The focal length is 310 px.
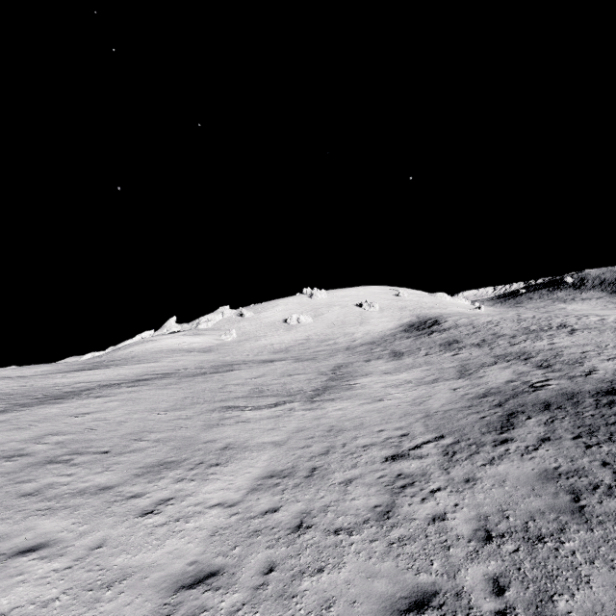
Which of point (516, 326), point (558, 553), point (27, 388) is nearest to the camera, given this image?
point (558, 553)

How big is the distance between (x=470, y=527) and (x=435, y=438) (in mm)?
5187

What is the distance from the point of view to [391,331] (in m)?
68.9

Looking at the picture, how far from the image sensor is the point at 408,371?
25531mm

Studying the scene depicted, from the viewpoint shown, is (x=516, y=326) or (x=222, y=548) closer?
(x=222, y=548)

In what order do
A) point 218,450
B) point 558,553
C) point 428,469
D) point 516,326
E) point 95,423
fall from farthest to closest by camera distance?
point 516,326 → point 95,423 → point 218,450 → point 428,469 → point 558,553

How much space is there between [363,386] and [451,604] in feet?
55.1

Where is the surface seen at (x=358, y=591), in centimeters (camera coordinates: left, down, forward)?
(-89, 502, 545)

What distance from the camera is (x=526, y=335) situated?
3334 centimetres

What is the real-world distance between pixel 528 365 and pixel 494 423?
38.7 ft

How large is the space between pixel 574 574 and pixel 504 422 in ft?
25.6

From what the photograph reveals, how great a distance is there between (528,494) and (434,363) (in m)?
20.5

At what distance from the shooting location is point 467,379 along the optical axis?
20.1m

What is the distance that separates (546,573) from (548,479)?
11.3ft

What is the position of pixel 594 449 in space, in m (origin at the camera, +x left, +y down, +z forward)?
(-8.58, 4.25, 9.23)

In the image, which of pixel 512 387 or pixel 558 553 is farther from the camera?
pixel 512 387

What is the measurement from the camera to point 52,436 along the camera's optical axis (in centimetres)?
1384

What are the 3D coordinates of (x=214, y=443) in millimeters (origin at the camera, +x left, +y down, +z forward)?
(3913, 5639, 12844)

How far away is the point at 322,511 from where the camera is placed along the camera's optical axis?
25.9 ft

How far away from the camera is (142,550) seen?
6918 mm

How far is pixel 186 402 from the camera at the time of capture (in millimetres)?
19312

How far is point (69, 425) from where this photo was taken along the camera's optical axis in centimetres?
1529

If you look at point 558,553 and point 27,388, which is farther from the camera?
point 27,388
